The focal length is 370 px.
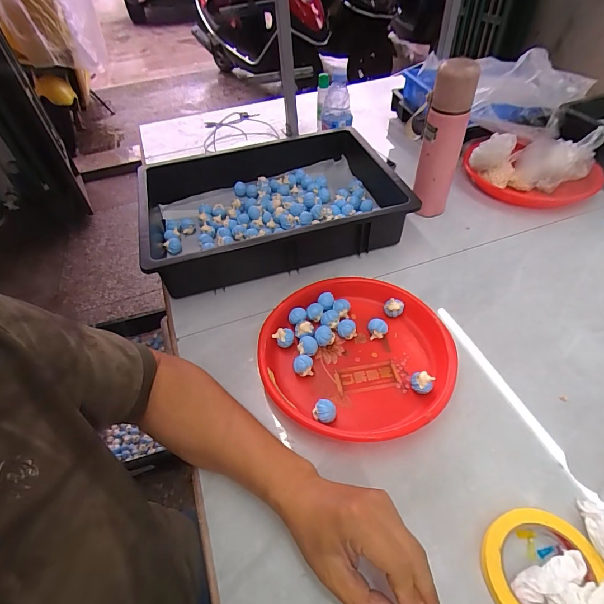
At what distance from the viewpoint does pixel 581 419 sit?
444 millimetres

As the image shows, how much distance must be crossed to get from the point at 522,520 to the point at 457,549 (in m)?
0.07

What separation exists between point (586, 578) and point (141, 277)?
1.68 m

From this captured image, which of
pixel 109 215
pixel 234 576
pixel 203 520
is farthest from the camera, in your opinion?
pixel 109 215

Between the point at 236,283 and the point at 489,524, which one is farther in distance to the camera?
the point at 236,283

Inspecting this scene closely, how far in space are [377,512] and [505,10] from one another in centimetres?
248.9

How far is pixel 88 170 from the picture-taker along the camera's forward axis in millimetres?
2247

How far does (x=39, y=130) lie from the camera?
1.62 metres

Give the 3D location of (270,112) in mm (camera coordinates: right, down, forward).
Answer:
(-86, -516, 1003)

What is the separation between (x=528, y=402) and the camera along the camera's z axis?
0.46 m

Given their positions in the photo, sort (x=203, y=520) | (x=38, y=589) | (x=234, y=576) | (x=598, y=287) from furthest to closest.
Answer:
(x=598, y=287)
(x=203, y=520)
(x=234, y=576)
(x=38, y=589)

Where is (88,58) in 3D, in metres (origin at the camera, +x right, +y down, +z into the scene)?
(-1.256, -1.434, 2.172)

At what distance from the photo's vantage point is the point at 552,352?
19.96 inches

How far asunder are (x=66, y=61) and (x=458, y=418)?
2.69 metres

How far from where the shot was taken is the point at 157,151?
94.5 cm

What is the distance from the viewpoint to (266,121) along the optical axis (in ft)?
3.26

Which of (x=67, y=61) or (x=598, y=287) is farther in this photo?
(x=67, y=61)

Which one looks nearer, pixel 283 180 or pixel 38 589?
pixel 38 589

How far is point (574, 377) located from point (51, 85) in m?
2.80

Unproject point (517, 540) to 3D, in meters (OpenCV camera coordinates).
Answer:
(0.216, 0.239, 0.370)

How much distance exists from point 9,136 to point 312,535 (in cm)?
205.9

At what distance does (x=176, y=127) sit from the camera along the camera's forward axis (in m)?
0.98

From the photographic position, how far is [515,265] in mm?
618
